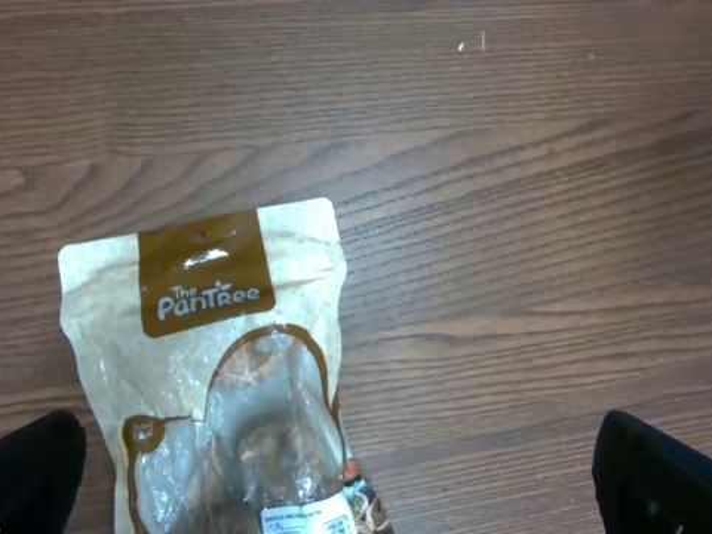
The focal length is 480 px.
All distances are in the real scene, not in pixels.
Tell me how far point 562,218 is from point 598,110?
0.08 metres

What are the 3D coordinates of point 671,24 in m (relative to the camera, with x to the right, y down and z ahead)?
(0.228, -0.176, 0.357)

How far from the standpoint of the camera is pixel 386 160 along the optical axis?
1.002 ft

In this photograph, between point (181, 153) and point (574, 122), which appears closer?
point (181, 153)

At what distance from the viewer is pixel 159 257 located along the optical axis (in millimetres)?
264

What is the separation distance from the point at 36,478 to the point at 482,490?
0.922 ft

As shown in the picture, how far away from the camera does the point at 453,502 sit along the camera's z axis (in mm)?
296

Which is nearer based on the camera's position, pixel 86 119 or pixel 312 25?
pixel 86 119

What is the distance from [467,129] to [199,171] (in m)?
0.17

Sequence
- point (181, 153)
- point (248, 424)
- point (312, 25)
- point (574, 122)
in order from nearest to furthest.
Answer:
1. point (248, 424)
2. point (181, 153)
3. point (312, 25)
4. point (574, 122)

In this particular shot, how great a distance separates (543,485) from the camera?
309 mm

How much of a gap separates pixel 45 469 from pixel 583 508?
331mm

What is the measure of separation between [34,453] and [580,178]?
34.0 cm

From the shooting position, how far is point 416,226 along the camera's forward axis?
0.31 meters

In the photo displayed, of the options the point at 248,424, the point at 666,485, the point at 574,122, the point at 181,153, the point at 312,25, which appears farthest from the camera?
the point at 574,122

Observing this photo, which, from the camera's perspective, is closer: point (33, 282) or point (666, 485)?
point (666, 485)

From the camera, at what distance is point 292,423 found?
261 mm

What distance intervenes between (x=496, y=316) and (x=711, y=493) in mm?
250

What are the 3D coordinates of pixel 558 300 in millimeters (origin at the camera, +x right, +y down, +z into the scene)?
(132, 22, 321)

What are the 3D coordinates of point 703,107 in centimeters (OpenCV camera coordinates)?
(25.0, -11.5, 35.6)

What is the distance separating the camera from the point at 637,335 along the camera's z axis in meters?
0.33

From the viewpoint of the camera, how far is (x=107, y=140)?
0.893 ft

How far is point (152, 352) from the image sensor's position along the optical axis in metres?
0.24
